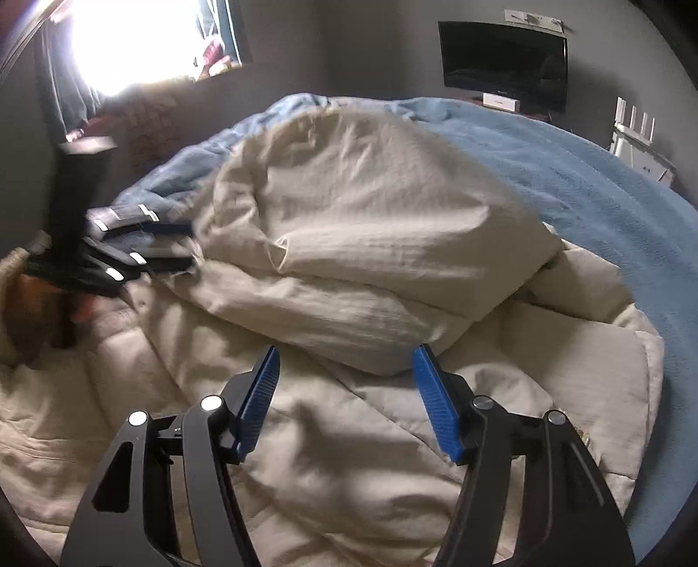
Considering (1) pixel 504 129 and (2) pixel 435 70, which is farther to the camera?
(2) pixel 435 70

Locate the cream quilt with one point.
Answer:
[374, 243]

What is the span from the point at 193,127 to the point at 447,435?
1897 mm

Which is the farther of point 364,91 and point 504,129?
point 364,91

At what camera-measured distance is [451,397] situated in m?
0.08

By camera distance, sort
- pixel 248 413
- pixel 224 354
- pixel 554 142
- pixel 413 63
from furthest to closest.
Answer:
1. pixel 413 63
2. pixel 554 142
3. pixel 224 354
4. pixel 248 413

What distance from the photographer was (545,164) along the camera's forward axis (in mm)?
336

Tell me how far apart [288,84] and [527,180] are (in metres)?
1.97

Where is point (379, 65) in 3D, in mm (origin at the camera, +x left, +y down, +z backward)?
(-224, -1561, -1453)

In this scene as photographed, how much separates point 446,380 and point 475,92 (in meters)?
1.63

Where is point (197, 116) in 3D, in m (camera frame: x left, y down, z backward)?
(0.957, -1.067, -1.273)

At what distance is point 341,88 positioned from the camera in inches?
70.33

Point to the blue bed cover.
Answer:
(588, 184)

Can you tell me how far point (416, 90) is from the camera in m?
1.42

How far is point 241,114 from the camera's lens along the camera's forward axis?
4.873 ft

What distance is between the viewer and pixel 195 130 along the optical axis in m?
1.31

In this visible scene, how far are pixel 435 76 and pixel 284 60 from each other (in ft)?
3.59

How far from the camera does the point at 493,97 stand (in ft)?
3.09

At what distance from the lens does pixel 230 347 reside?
0.16 meters
